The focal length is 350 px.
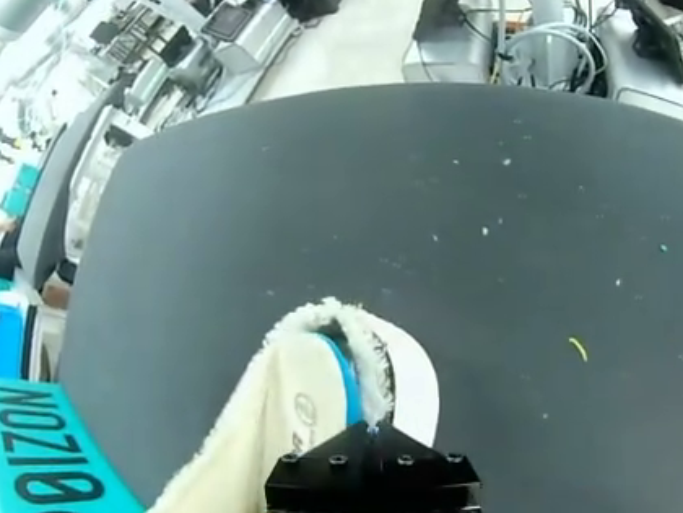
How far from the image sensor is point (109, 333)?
1.024 ft

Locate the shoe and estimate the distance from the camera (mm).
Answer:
[264,442], 118 mm

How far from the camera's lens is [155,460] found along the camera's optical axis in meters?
0.225

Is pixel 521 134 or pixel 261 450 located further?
pixel 521 134

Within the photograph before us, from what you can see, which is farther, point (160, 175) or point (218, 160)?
point (160, 175)

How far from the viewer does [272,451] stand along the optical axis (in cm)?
11.9

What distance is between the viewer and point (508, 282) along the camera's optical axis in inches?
5.81

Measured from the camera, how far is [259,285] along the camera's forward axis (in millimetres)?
218

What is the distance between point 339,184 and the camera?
213mm

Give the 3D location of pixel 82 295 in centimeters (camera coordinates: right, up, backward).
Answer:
(-37.6, -4.0, -39.0)

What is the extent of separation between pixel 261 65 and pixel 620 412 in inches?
75.24

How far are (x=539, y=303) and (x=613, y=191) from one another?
0.075 metres

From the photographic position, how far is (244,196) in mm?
254

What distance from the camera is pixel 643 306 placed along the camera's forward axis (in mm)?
112

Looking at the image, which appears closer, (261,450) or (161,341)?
(261,450)

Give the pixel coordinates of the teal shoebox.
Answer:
(44,497)

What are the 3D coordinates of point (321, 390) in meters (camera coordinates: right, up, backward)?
(-0.008, -0.048, -0.118)

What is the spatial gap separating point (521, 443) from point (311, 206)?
17.9cm

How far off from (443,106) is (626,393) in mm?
191
